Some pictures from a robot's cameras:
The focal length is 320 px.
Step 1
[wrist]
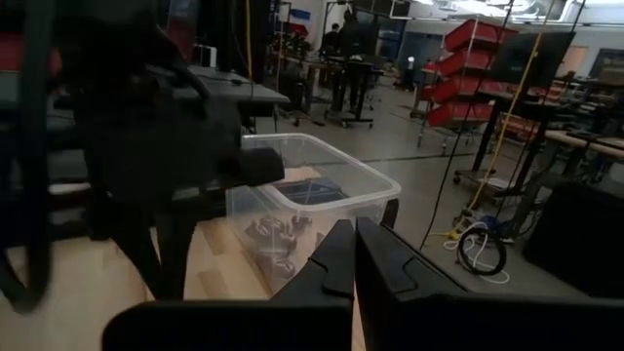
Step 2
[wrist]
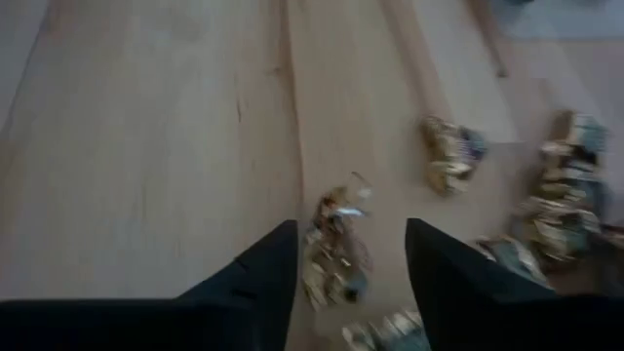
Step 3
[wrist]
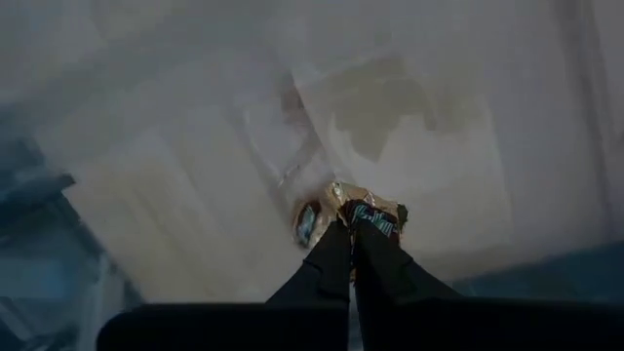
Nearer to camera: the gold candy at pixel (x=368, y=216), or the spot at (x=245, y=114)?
The gold candy at pixel (x=368, y=216).
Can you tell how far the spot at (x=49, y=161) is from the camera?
0.22 metres.
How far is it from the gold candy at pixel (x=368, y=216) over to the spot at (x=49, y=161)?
0.24 metres.
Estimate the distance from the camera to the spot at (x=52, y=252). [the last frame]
0.26 metres.
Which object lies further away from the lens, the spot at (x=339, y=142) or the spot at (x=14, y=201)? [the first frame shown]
The spot at (x=339, y=142).
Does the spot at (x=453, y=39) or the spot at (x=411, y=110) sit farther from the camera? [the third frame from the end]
The spot at (x=411, y=110).
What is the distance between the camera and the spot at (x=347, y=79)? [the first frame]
4.57 metres.
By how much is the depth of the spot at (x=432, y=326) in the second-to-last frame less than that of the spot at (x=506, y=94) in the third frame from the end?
2.85 metres.
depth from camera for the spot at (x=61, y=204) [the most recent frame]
0.24 metres.
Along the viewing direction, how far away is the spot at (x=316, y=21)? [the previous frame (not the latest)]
0.21 metres.
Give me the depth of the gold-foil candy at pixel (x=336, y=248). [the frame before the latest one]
0.14 metres.
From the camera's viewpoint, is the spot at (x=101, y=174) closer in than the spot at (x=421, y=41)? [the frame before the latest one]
Yes.
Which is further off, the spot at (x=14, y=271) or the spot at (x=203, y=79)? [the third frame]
The spot at (x=14, y=271).
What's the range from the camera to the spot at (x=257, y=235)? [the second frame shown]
0.14 metres.
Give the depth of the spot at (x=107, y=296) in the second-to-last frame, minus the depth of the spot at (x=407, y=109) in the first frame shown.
-5.47 metres.
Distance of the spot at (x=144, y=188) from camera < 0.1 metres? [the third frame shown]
No.
